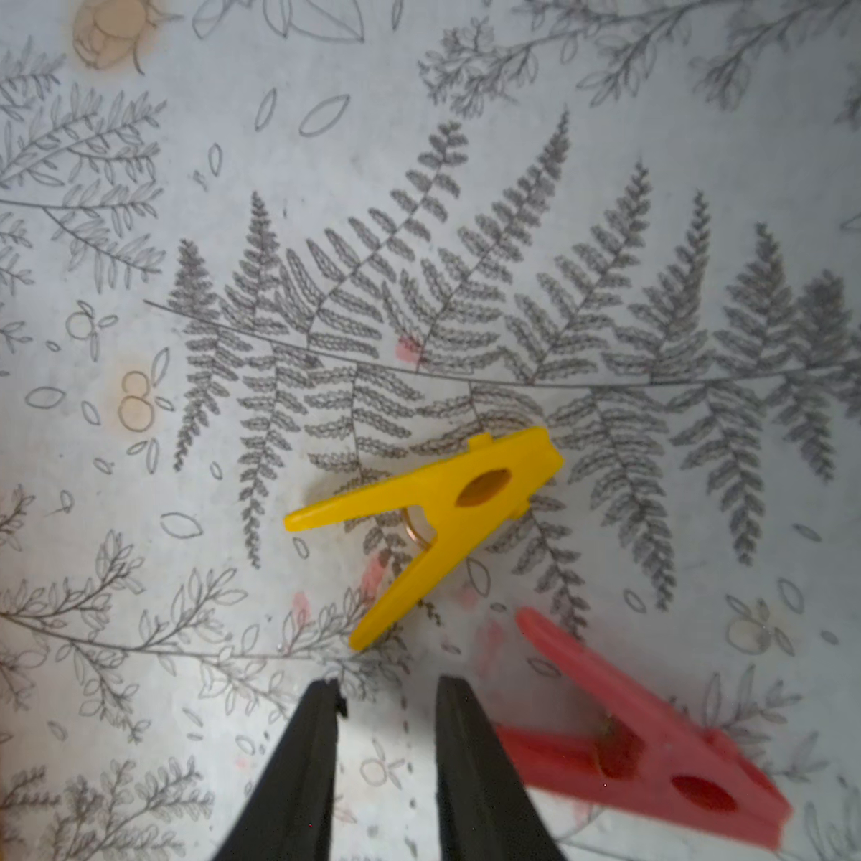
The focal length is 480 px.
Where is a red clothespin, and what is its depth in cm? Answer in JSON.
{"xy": [643, 745], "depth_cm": 8.9}
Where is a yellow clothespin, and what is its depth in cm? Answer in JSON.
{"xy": [441, 514], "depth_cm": 9.3}
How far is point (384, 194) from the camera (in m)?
0.105
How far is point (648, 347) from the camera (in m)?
0.098
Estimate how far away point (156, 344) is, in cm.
11.4
